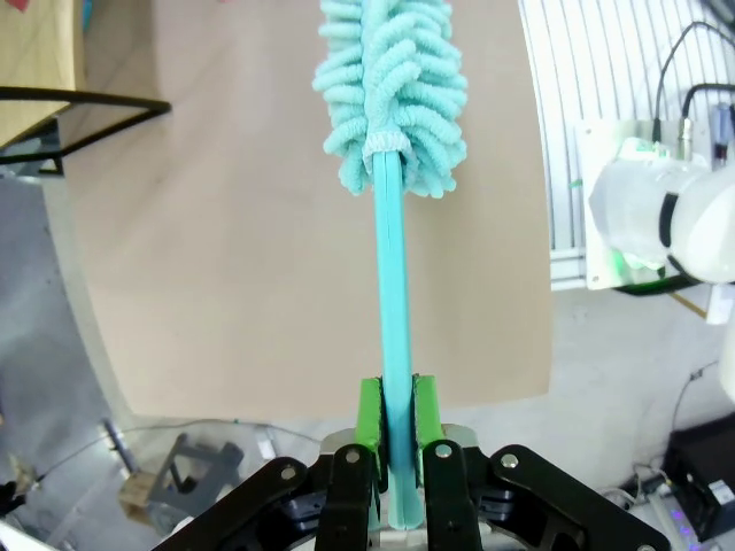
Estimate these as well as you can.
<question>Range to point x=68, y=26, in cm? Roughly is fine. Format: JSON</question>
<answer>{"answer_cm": 24}</answer>
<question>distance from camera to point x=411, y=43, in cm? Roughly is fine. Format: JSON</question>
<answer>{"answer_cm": 13}</answer>
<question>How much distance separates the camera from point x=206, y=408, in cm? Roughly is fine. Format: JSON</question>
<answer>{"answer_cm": 53}</answer>
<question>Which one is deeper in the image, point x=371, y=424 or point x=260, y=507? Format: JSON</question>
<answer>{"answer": "point x=371, y=424"}</answer>
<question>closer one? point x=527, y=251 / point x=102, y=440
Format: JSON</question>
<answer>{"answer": "point x=527, y=251"}</answer>
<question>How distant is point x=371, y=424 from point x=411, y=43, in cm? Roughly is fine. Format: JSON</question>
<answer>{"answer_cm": 13}</answer>
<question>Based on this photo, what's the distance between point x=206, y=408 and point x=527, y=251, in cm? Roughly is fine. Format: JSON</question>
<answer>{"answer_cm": 46}</answer>
